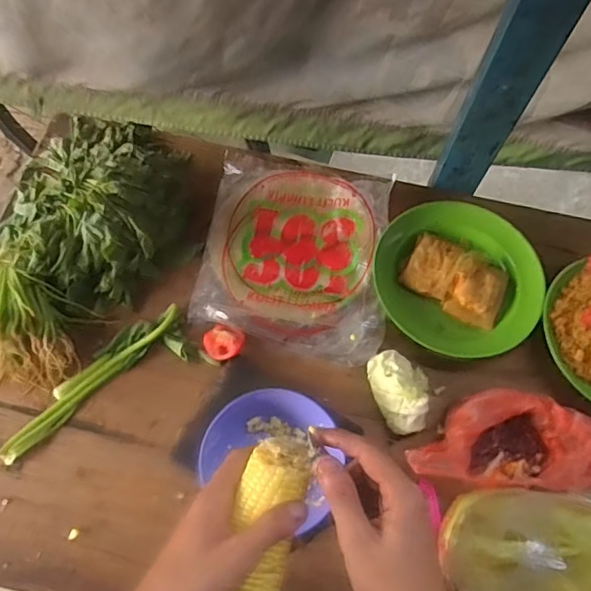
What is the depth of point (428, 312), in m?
0.694
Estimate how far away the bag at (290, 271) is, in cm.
72.2
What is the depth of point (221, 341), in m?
0.646
